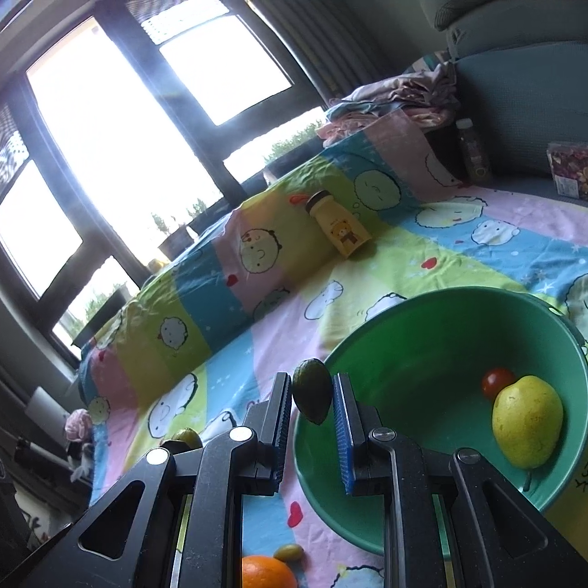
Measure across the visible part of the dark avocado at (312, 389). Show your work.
Actual size: about 3.0 cm
Opposite edges: (312, 358), (312, 423)
Size in pixels = 423 - 358 = 65 px
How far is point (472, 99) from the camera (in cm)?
44.5
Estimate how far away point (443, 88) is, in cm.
46.4
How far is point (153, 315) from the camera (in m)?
0.57
